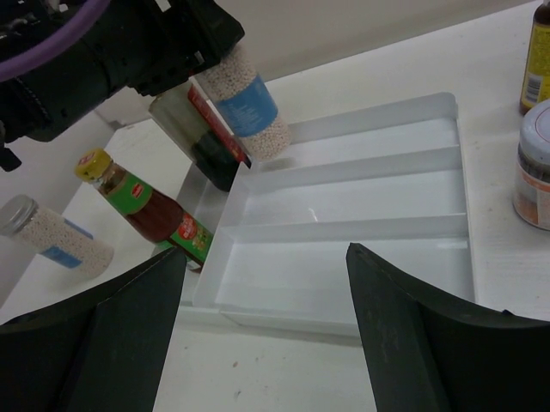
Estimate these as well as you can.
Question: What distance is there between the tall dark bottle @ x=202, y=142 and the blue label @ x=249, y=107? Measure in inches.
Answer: about 3.8 inches

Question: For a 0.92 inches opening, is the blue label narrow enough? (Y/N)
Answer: N

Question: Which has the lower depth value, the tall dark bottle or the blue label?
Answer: the blue label

